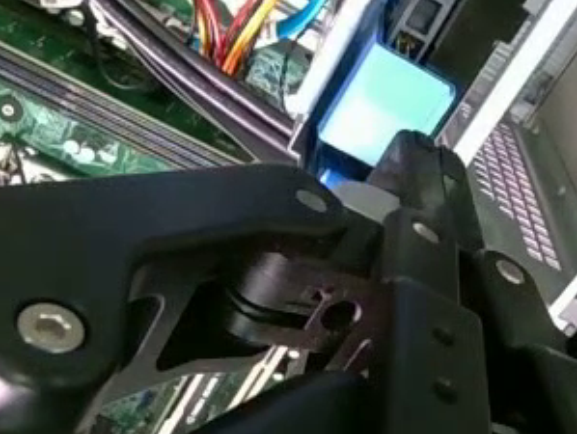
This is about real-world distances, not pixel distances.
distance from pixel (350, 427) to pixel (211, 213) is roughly 34 millimetres
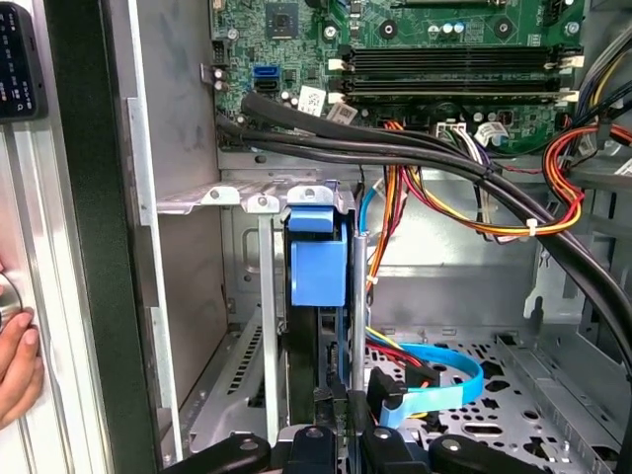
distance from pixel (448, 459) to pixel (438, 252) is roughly 222 millimetres
